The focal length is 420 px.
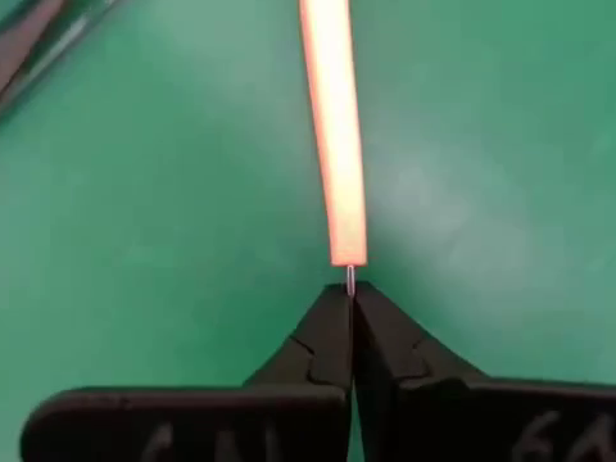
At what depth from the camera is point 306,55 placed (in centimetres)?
10.5

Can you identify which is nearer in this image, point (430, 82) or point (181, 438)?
point (181, 438)

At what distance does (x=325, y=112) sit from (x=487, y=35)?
4.8 centimetres

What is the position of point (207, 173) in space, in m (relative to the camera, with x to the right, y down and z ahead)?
(-0.028, -0.016, 0.117)

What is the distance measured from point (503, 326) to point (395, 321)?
1.59 inches

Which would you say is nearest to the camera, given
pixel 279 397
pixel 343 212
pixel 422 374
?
pixel 279 397

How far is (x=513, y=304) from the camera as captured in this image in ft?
0.35

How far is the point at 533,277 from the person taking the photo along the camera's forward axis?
105mm

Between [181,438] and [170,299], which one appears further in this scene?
[170,299]

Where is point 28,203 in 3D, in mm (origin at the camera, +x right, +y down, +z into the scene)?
(-84, -8, 123)

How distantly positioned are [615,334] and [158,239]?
12.2 cm

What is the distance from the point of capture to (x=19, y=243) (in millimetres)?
123

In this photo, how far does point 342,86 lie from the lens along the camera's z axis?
102mm

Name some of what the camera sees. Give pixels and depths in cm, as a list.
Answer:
- tan-handled fork (334, 128): 10.2 cm

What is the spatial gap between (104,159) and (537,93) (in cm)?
12.0

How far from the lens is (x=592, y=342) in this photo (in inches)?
4.06

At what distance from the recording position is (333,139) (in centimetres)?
10.3

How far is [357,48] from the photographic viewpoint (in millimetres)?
113
